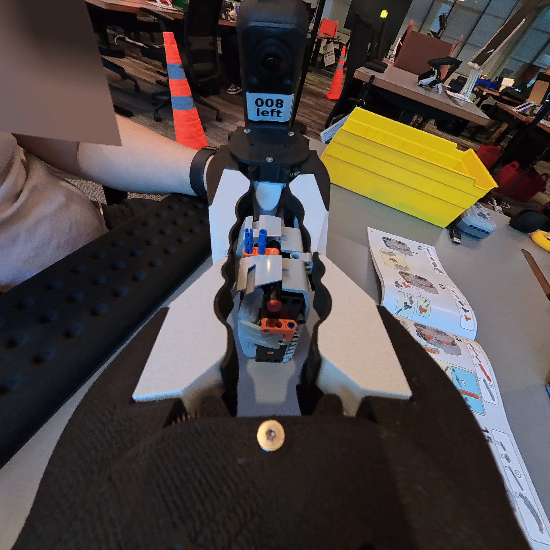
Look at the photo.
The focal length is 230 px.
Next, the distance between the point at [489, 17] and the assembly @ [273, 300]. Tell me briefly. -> Best guess: 8700 mm.
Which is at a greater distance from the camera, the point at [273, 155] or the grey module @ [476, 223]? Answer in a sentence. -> The grey module @ [476, 223], it's more distant.
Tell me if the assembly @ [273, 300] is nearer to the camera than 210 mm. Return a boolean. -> True
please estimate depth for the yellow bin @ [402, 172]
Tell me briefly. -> 421 mm from the camera.
